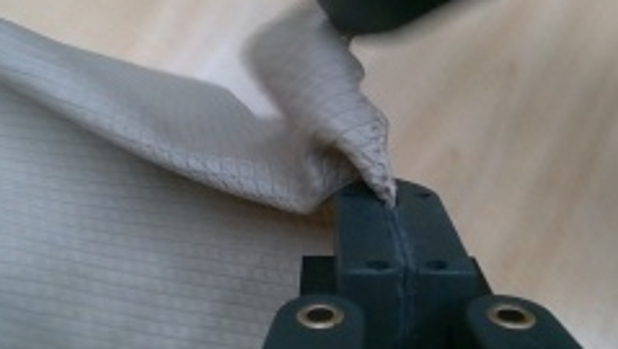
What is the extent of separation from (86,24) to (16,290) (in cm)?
9.8

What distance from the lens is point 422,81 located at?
0.20 meters

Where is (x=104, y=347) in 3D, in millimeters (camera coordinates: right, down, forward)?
(-52, 44, 143)

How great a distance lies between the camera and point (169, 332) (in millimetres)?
149

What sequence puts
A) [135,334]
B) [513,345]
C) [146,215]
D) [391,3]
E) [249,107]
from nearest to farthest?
[513,345] < [391,3] < [135,334] < [146,215] < [249,107]

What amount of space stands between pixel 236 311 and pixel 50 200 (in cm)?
6.5

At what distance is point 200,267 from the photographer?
0.533 feet

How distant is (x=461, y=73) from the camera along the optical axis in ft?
0.68

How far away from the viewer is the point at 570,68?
0.706ft

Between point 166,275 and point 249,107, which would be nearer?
point 166,275

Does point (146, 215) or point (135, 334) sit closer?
point (135, 334)

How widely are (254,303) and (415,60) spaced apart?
0.11 meters

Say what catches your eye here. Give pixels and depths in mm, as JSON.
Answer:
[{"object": "cloth", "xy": [14, 246], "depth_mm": 157}]

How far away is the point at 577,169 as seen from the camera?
192mm

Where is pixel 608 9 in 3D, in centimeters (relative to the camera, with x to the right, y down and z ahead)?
(12.7, -7.0, 23.4)

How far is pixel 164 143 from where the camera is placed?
16.3cm

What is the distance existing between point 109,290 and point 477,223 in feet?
0.37

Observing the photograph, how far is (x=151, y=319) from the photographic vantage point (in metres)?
0.15
